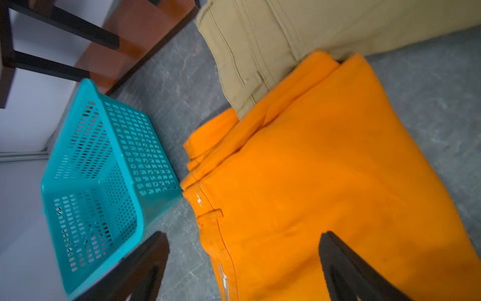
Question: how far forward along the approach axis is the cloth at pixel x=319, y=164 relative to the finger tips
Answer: Roughly 0.09 m ahead of the tips.

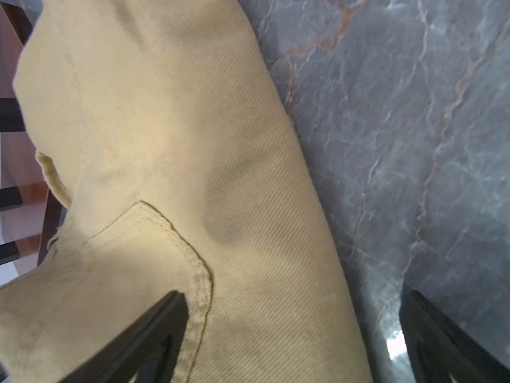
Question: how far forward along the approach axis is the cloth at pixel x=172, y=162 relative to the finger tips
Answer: Roughly 0.05 m ahead of the tips.

